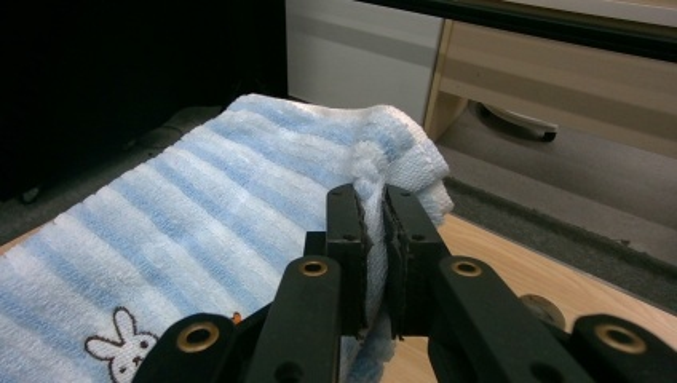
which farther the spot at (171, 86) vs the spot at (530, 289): The spot at (171, 86)
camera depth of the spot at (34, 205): 50 in
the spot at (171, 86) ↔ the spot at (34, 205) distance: 26 in
